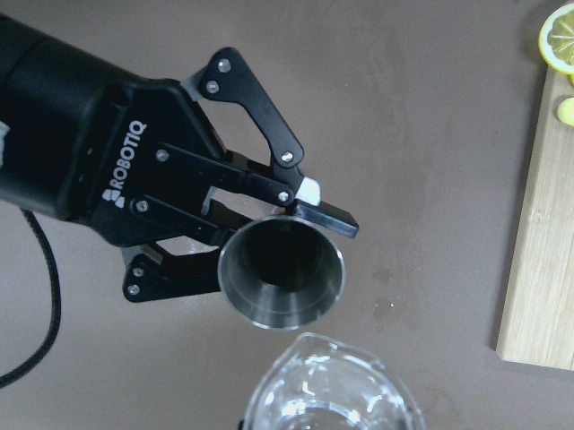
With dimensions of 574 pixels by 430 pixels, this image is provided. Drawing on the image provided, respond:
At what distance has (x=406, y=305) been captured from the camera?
42.1cm

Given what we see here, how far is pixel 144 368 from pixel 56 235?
0.181 meters

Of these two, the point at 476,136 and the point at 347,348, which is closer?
the point at 476,136

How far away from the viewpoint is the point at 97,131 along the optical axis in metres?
0.164

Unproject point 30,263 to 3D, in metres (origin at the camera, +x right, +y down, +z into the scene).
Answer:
(-0.296, 0.058, 0.475)

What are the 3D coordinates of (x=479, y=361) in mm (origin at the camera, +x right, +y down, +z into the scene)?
(194, 150, 420)

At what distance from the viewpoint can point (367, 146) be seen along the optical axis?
40.3cm

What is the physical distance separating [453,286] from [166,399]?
343 millimetres

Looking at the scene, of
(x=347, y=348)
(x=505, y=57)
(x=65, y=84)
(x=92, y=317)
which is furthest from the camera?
(x=92, y=317)

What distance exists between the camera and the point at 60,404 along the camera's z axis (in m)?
0.499

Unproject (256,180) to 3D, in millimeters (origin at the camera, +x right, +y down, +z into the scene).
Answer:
(-14, -15, 187)

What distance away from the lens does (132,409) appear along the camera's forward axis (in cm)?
48.6

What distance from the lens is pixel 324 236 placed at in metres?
0.190

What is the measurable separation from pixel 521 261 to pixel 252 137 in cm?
28.2

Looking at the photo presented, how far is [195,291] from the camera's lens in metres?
0.205

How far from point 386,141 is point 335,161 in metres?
0.052

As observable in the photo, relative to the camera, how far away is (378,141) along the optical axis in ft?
1.315

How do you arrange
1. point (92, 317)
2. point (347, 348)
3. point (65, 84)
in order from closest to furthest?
point (65, 84), point (347, 348), point (92, 317)

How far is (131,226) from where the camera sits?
0.187 metres

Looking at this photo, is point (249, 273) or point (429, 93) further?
point (429, 93)

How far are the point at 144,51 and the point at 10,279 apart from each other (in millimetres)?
306

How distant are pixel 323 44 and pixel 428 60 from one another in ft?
0.324

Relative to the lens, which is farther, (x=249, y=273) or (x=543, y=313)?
(x=543, y=313)
